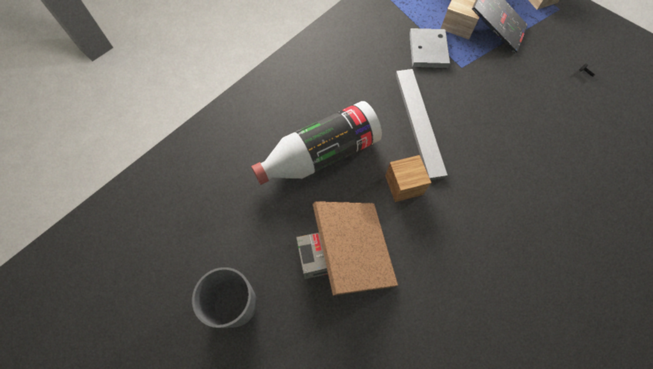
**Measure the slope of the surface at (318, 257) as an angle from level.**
0°

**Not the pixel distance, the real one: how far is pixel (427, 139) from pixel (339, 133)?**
15 centimeters

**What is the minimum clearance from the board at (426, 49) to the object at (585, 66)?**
23 centimeters

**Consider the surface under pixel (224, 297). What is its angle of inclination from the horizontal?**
0°

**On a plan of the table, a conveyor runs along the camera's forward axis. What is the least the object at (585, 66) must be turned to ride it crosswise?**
54°

